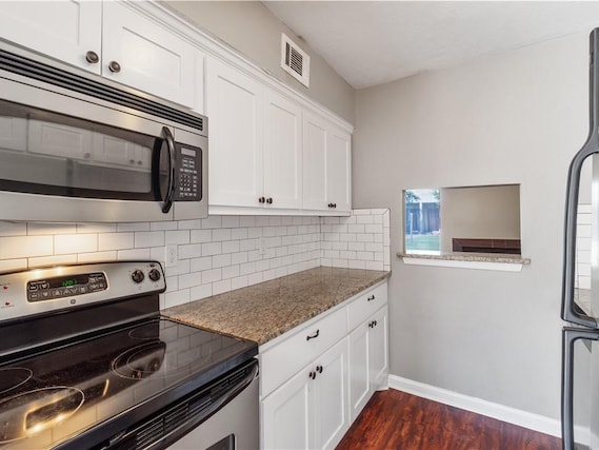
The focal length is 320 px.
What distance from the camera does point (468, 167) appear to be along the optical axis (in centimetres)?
228

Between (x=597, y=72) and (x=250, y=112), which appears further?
(x=250, y=112)

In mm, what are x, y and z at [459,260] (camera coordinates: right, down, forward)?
(1121, 251, 2318)

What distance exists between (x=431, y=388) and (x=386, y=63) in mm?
2381

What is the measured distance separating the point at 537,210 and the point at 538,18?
109cm

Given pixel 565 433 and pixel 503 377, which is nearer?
pixel 565 433

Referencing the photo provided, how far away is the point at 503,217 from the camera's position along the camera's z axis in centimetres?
236

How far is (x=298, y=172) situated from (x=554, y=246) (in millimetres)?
1631

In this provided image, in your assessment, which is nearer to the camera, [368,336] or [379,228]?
[368,336]

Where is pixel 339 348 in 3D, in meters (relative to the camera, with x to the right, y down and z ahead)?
(0.22, 0.67, 1.77)

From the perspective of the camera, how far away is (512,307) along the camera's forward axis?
2173 mm

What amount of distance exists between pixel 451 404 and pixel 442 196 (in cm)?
151

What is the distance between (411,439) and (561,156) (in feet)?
6.35

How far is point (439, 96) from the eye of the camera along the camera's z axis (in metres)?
2.39

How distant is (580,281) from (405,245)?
1018 mm

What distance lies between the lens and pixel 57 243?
3.70 feet

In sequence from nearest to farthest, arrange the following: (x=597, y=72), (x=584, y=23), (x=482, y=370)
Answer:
1. (x=597, y=72)
2. (x=584, y=23)
3. (x=482, y=370)

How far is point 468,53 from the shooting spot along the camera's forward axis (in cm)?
218

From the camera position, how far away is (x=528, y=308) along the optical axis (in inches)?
83.5

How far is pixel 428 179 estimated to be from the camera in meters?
2.42

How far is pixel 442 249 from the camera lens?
258 centimetres

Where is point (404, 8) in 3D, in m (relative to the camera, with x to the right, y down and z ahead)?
(0.56, -1.15, 1.74)

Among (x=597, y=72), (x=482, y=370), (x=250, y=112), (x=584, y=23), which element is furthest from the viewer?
(x=482, y=370)
